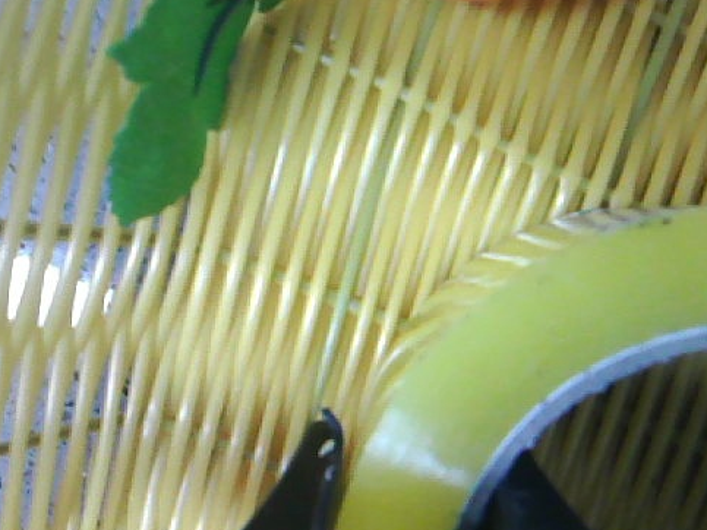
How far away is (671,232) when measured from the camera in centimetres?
8.6

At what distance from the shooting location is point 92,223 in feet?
0.422

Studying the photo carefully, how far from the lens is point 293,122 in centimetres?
14.4

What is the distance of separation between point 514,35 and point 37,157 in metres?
0.090

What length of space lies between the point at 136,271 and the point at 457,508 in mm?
79

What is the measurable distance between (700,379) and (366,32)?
9.6 centimetres

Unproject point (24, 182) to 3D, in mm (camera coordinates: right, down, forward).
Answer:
(-52, -13, 117)

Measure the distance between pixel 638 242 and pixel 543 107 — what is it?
2.48 inches

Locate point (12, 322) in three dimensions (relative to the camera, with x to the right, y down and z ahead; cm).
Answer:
(-5.6, 1.0, 12.2)

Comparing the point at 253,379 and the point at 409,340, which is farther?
the point at 253,379

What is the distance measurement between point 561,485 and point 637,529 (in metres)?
0.017

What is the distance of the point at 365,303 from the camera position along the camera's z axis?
14.5 cm

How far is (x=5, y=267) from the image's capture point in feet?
0.389

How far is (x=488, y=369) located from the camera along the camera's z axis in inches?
3.32

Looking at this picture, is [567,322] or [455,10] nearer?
[567,322]

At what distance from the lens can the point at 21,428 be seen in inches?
5.05

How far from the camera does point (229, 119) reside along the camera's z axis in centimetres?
14.4

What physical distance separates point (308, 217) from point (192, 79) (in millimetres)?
37

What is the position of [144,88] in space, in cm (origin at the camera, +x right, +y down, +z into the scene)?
(-3.2, -2.7, 11.2)

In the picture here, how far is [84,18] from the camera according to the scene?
11.6 cm

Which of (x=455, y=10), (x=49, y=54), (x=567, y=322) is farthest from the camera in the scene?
(x=455, y=10)

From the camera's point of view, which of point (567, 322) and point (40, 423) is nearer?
point (567, 322)

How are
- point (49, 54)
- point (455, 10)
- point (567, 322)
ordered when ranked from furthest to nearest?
point (455, 10) → point (49, 54) → point (567, 322)
